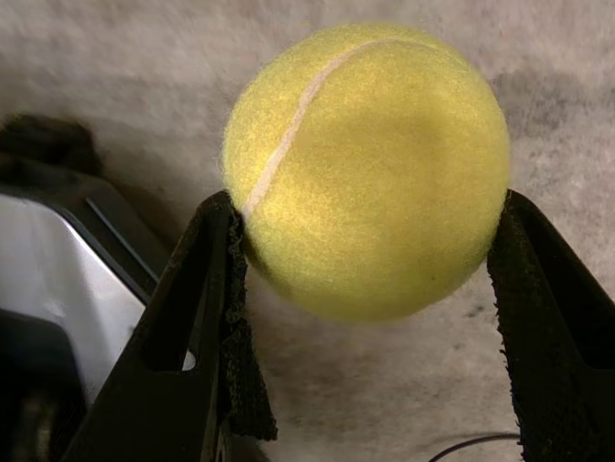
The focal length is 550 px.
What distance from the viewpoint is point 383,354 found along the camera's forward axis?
2.167ft

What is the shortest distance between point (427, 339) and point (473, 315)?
0.198 feet

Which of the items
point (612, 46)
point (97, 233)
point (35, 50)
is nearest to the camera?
point (97, 233)

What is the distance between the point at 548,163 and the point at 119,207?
42.8cm

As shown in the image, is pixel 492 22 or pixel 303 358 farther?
pixel 303 358

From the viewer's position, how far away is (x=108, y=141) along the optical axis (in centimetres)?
60.7

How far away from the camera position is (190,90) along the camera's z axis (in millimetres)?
581

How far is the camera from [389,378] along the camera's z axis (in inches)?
26.37

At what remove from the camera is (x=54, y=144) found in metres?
0.524

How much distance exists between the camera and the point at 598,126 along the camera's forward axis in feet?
1.813

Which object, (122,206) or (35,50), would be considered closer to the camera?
(122,206)

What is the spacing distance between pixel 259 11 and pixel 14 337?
37.1 centimetres

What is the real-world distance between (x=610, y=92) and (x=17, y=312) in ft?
1.862

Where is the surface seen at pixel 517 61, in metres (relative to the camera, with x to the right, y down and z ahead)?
(0.210, -0.169, 0.540)

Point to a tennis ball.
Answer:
[364, 170]

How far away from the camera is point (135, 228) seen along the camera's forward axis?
43.4cm

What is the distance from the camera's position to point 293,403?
0.691 metres

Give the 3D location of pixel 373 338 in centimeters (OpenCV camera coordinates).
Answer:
(7.9, 12.6, 65.3)
